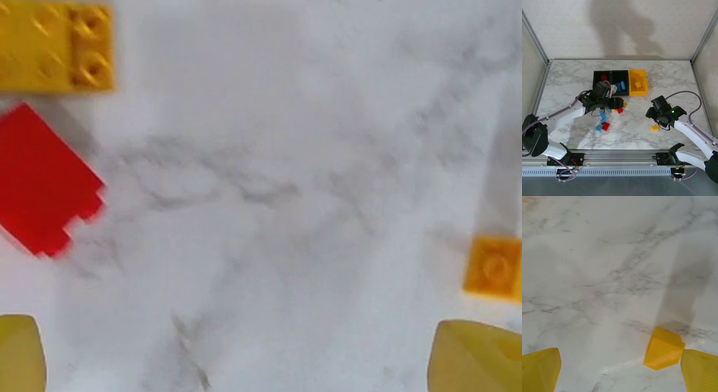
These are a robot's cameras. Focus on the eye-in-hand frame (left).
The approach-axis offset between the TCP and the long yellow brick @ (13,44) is 12.0 centimeters.
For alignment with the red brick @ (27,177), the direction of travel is left.
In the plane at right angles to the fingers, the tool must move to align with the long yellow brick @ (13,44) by 7.4 centimeters left and 0.8 centimeters up.
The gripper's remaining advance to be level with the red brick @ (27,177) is 8.9 centimeters.
